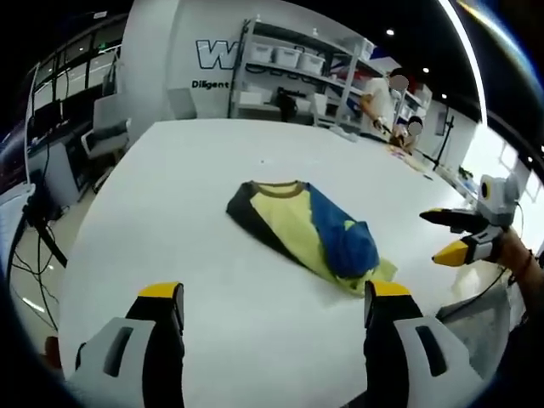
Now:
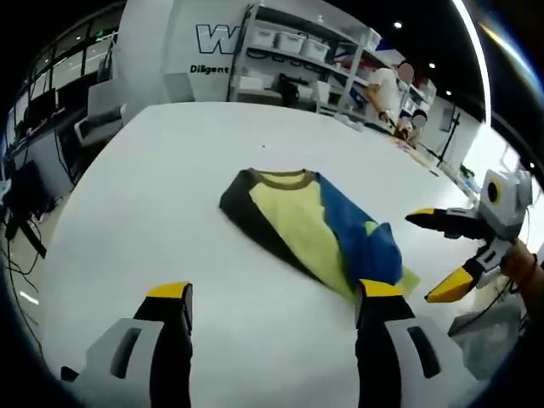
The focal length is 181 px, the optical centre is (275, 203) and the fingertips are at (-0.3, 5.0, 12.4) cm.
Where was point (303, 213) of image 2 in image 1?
[295, 216]
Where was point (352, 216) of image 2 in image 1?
[334, 217]
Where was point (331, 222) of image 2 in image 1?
[317, 222]
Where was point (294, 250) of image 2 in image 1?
[288, 247]
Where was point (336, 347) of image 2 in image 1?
[323, 333]
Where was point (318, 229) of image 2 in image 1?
[306, 229]
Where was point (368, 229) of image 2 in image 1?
[346, 226]
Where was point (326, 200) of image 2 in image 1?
[314, 205]
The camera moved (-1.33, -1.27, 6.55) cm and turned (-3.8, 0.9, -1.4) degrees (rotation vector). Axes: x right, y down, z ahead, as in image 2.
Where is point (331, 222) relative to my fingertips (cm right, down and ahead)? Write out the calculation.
In image 1: (317, 222)
Lens distortion: small
Without the rotation = (317, 222) rotated by (3.8, -0.9, 1.4) degrees = (313, 211)
Disparity in x = 313 - 331 = -18 px
Pixels from centre = 313 - 275 = 38 px
Depth = (focal length * move right - pixels from centre * move ahead) / disparity = (181 * (-1.33) - 38 * 6.55) / (-18) = (-240.73 - 248.9) / (-18) = -489.63 / (-18) = 27.2 cm
Right of the camera ~ 8.8 cm
Down from the camera ~ 2.9 cm
From the fingertips = (right, down, depth) - fingertips = (8.8, 2.9, 27.2) - (-0.3, 5.0, 12.4) = (9.1, -2.1, 14.8) cm
Would the fingertips close on that exact spot? no
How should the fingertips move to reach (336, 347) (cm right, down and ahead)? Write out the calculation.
In image 1: (323, 333)
Lens distortion: too large to triangulate
Depth ~ 14.6 cm
Right of the camera ~ 6.8 cm
Down from the camera ~ 16.0 cm
From the fingertips = (right, down, depth) - fingertips = (6.8, 16.0, 14.6) - (-0.3, 5.0, 12.4) = (7.1, 11.0, 2.2) cm
Would the fingertips close on that exact spot? no
